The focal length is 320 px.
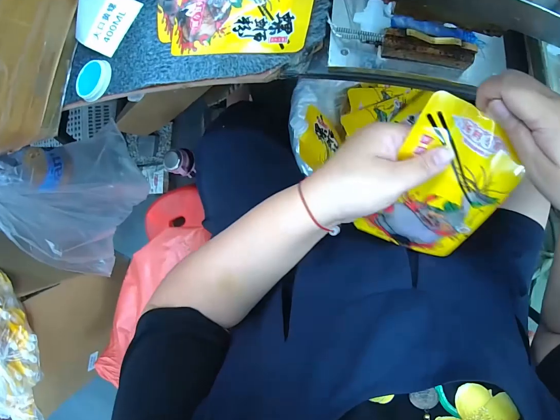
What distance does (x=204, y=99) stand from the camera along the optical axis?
970 mm

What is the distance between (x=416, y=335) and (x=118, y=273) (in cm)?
122.1

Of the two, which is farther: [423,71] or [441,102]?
[423,71]

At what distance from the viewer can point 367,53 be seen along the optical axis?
32.1 cm

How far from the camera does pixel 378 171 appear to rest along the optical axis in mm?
237

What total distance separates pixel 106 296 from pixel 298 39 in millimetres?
1129

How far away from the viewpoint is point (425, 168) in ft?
0.780

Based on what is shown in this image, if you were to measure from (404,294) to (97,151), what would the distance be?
71.1 centimetres

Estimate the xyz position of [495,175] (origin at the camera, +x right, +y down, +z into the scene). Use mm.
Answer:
(184, -35, 228)

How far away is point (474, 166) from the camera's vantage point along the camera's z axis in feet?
0.759

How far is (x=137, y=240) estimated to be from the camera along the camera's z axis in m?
1.237

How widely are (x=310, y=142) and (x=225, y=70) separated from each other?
0.541ft

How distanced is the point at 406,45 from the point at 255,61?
6.72 inches

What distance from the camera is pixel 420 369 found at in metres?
0.209

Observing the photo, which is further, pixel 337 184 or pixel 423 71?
pixel 423 71

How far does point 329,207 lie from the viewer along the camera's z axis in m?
0.257

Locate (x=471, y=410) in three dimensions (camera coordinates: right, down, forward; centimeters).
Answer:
(14.5, 15.2, 17.3)

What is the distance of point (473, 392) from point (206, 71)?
431 millimetres

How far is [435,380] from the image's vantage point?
0.201 meters

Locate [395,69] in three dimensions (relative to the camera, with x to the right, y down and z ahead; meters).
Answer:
(0.125, -0.164, 0.318)
